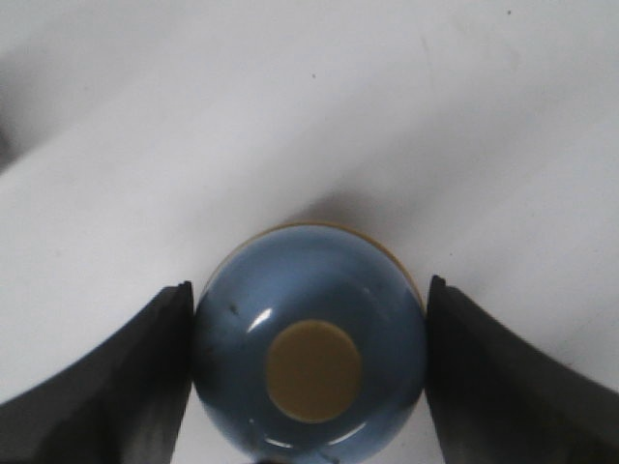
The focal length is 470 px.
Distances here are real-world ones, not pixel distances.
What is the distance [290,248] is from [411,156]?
90 millimetres

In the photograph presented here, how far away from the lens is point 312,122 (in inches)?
6.96

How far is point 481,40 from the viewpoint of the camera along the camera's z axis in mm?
182

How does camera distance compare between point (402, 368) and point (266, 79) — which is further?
point (266, 79)

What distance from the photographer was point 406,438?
0.537ft

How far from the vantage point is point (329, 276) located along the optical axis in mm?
97

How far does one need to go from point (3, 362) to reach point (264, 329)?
0.123 meters

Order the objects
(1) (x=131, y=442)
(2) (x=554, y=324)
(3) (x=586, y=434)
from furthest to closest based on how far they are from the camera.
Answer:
(2) (x=554, y=324) > (1) (x=131, y=442) > (3) (x=586, y=434)

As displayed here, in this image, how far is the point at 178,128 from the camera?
0.176 meters

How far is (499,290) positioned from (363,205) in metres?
0.057

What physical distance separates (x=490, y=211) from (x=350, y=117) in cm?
6.2

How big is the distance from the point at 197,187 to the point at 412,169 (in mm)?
79

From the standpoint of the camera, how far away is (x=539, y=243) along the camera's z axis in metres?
0.173

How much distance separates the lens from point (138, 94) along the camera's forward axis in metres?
0.177

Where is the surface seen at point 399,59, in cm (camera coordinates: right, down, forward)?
(3.4, -5.7, 18.0)

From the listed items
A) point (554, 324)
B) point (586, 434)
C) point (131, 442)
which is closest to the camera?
point (586, 434)

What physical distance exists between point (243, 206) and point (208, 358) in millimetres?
79

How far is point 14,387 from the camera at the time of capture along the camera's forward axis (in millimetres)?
164

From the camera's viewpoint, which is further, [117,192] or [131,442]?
[117,192]

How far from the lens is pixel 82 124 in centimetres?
17.5

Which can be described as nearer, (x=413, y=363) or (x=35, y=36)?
(x=413, y=363)

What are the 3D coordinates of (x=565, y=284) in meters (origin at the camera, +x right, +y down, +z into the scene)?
(0.091, 0.027, 0.171)

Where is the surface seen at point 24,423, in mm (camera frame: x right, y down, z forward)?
(-38, 29, 64)
